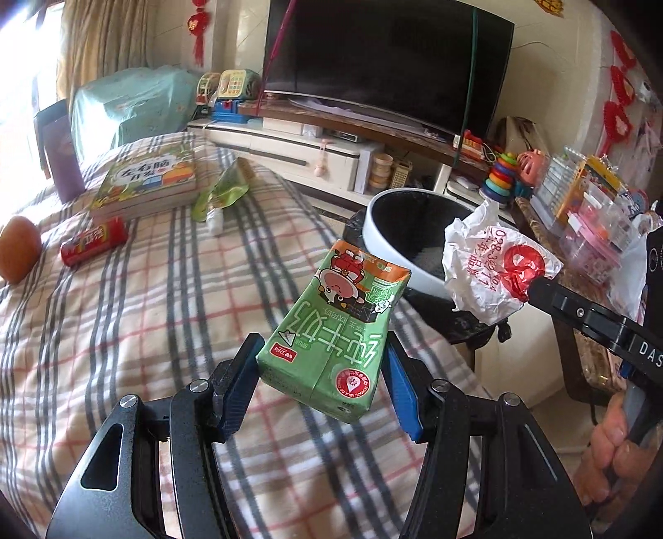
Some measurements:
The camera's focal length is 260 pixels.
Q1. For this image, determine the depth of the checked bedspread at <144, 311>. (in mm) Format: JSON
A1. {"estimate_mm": 175}

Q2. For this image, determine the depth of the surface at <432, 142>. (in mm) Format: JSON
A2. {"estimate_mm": 943}

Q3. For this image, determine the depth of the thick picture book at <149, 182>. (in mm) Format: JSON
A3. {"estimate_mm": 283}

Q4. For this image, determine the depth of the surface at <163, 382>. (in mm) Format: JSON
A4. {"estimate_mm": 140}

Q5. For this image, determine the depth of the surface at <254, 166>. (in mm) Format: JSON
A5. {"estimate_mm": 394}

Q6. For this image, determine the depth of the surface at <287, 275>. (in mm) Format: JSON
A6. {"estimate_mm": 226}

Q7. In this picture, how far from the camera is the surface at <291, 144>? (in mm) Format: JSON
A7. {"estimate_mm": 1141}

